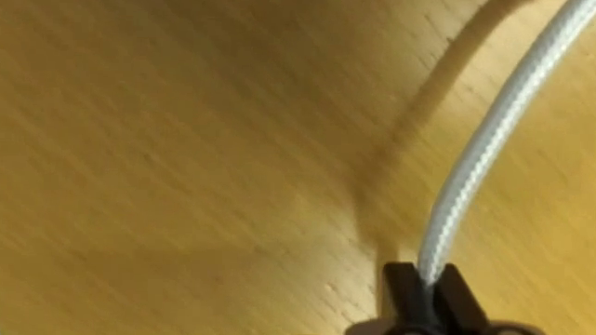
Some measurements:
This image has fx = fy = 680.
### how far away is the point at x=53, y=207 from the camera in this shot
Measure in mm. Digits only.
194

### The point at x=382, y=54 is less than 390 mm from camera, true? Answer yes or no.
Yes

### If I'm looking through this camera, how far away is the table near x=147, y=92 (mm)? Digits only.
183

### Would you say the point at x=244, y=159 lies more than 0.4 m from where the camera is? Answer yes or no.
No

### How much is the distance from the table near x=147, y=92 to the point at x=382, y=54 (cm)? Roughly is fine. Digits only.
6

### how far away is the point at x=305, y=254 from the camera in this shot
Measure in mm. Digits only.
196

